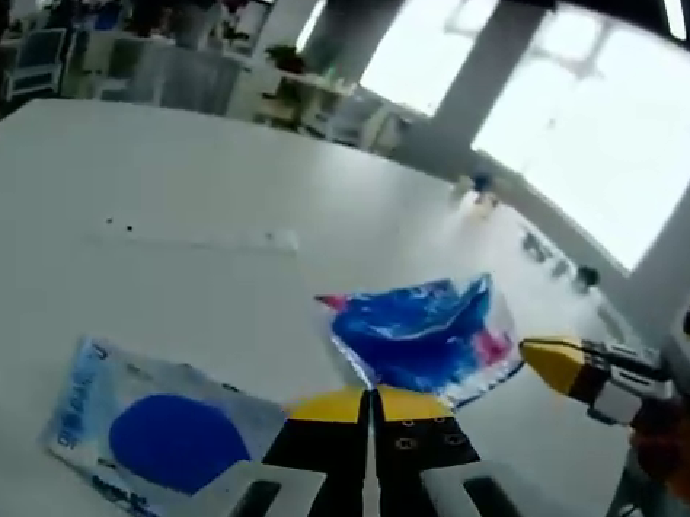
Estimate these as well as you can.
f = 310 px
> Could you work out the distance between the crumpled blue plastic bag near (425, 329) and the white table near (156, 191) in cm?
About 43.0 cm apart.
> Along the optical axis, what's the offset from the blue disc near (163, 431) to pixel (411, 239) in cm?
45.7 cm more distance.
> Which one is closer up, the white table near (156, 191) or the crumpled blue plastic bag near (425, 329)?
Should be the crumpled blue plastic bag.
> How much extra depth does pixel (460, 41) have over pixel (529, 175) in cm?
I'd say 45.8 cm.
